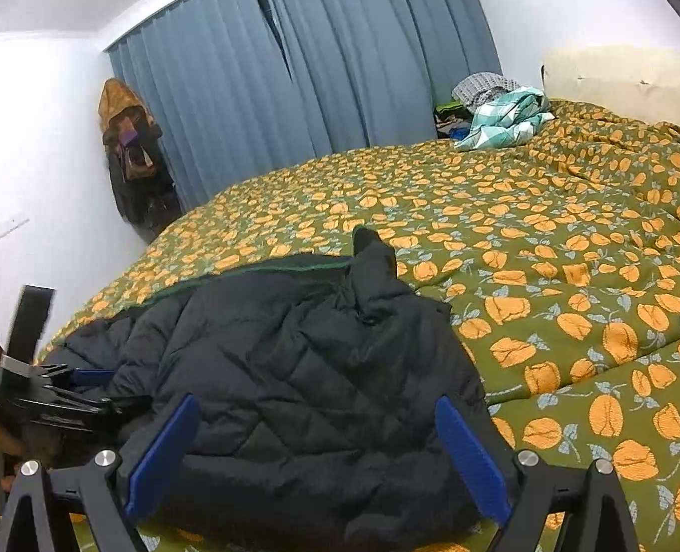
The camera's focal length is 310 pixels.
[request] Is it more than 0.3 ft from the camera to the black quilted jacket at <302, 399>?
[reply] yes
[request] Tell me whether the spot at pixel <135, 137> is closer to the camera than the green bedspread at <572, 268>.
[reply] no
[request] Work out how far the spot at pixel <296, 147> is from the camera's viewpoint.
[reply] 7.6 ft
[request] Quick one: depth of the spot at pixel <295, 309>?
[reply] 0.7 ft
